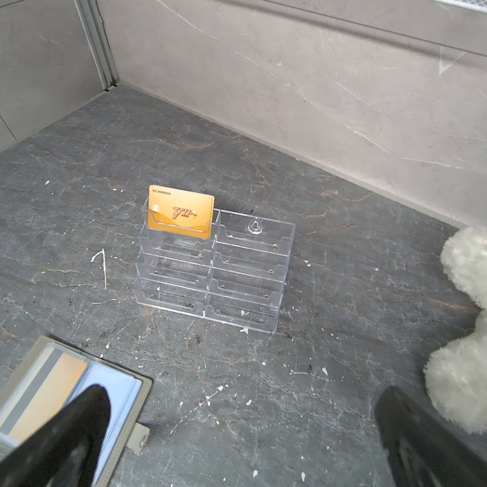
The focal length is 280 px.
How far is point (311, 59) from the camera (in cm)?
46.9
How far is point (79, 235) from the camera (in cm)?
45.0
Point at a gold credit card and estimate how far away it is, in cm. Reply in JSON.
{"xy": [180, 210], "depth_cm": 36.8}
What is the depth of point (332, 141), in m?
0.54
